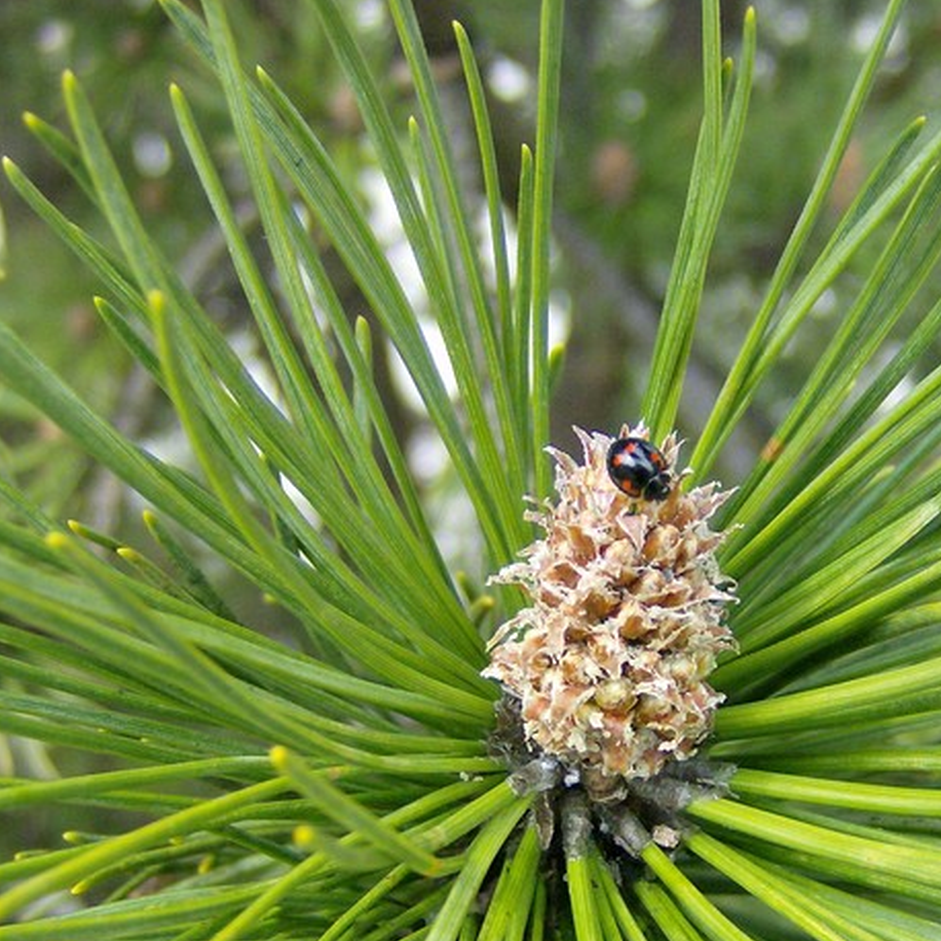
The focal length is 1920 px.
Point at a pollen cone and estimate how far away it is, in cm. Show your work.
Position in the image: (615, 625)
Endpoints: (603, 798), (627, 432)
Apparent size = √((627 − 603)² + (798 − 432)²) = 367 px
Physical size ≈ 2.5 cm
Depth = focal length × physical size / apparent size = 1920 × 2.5 / 367 = 13.1 cm
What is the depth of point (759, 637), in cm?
14.1
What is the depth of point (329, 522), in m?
0.130
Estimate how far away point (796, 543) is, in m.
0.143
